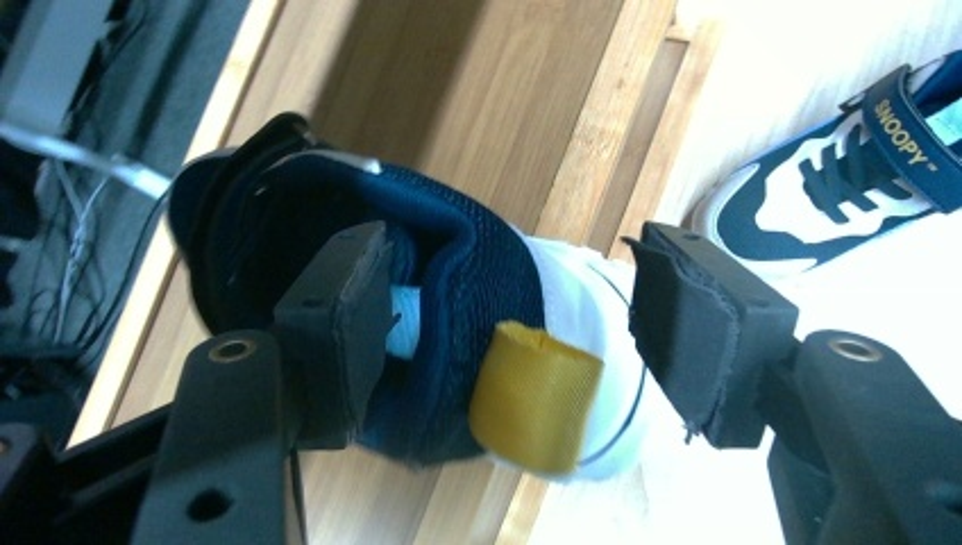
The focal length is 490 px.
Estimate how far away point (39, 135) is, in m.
1.427
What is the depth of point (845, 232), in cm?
28.3
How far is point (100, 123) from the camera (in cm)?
187.6
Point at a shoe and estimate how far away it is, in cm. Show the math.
Location: (867, 173)
Edge pixels: (818, 127), (885, 232)
Size in pixels = sqrt((885 - 818)^2 + (232 - 127)^2) = 125 px
True size ≈ 7.2 cm
Distance from the camera = focal length * true size / size in pixels = 490 * 7.2 / 125 = 28.2 cm
